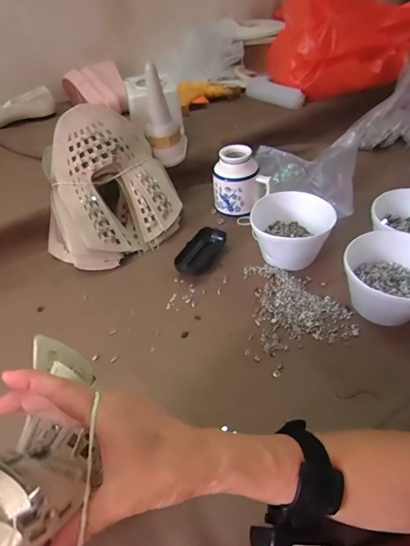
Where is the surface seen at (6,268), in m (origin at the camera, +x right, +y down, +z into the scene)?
(-0.340, -0.008, 0.643)

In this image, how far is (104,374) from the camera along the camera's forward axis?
0.500m

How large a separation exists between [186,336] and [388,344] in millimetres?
272

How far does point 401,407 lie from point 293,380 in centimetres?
12.4

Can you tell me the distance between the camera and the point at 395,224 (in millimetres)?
634

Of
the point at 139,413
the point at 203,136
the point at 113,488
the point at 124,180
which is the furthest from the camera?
the point at 203,136

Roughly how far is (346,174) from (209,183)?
26.9 cm

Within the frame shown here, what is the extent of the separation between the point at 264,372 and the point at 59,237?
1.381 feet

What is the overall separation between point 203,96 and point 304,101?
0.258m

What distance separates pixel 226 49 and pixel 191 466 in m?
1.147

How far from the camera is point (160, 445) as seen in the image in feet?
0.848

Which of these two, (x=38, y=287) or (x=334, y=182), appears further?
(x=334, y=182)

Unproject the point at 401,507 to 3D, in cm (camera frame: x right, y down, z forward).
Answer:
(15.5, 18.5, 29.6)

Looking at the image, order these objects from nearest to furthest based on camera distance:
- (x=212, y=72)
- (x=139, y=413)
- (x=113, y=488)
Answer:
(x=113, y=488) < (x=139, y=413) < (x=212, y=72)

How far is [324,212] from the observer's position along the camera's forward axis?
59.8 cm

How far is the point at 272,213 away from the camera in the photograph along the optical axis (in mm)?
642

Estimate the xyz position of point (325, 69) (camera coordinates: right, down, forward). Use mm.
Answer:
(316, -535, 987)

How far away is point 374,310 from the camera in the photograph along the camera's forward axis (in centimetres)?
49.5

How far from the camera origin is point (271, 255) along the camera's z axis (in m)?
0.600

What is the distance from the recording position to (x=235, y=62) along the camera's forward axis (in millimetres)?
1132

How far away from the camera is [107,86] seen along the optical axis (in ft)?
3.109

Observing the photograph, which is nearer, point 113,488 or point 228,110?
point 113,488

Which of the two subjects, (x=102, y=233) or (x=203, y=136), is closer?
(x=102, y=233)
